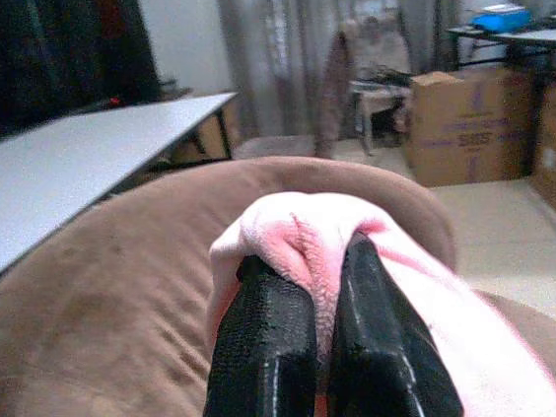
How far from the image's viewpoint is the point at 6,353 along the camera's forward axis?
0.36 metres

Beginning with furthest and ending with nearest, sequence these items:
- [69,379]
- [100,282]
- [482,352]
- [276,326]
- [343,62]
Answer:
[343,62] > [100,282] > [69,379] > [482,352] > [276,326]

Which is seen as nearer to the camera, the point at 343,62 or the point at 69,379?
the point at 69,379

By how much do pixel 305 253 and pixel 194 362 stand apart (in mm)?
443

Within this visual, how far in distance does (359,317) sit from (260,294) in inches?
0.63

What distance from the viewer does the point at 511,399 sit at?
89mm

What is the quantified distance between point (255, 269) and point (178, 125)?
1044 mm

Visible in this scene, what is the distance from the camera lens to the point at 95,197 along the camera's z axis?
2.165 feet

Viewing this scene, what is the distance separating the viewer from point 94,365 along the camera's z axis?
382mm

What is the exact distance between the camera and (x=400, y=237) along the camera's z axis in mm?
119

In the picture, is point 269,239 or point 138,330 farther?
point 138,330

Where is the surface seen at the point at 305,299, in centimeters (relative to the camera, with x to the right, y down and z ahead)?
(0.4, 1.5, 6.6)

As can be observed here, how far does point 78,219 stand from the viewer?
547 millimetres

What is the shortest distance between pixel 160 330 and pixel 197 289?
8.2 cm

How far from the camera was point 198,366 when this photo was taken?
18.39 inches

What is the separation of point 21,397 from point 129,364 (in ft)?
0.31

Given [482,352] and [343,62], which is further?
[343,62]

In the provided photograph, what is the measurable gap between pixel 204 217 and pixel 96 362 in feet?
0.84

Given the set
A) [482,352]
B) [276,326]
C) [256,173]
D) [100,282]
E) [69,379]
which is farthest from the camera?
[256,173]

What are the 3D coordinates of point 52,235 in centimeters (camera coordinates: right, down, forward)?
(-31.6, 3.8, 56.4)

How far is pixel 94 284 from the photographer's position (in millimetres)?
443

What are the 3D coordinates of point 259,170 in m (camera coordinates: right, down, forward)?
(-0.033, -0.067, 0.714)

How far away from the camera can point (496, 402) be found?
8.6 cm
